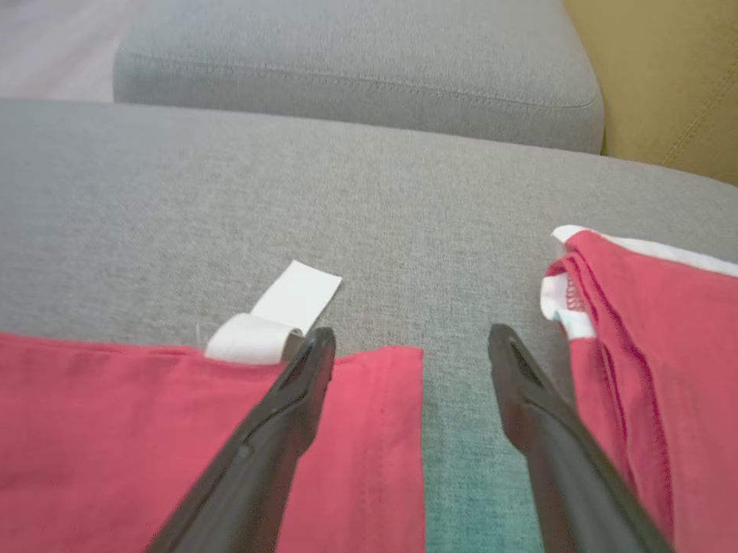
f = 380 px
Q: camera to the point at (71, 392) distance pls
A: 0.132 m.
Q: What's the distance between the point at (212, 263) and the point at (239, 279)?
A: 0.016 m.
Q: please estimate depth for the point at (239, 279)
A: 0.178 m.
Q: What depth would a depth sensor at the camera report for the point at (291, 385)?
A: 0.088 m.
